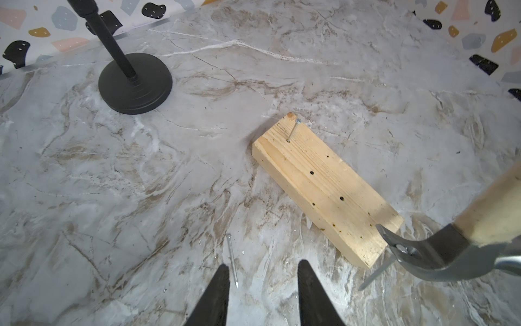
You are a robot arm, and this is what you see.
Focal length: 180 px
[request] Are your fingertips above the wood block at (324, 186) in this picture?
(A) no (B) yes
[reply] (A) no
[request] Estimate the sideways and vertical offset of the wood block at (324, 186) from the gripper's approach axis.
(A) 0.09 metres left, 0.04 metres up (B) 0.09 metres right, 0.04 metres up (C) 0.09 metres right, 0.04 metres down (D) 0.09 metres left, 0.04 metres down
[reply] (C) 0.09 metres right, 0.04 metres down
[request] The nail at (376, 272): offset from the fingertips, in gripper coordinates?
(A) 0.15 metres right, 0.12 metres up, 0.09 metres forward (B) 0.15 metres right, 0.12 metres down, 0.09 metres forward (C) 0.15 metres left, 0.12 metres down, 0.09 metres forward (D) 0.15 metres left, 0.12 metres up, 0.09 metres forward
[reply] (B) 0.15 metres right, 0.12 metres down, 0.09 metres forward
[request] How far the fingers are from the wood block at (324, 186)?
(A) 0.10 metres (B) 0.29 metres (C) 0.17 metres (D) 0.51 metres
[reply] (C) 0.17 metres
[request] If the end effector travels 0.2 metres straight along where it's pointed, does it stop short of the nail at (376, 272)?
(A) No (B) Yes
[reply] (A) No
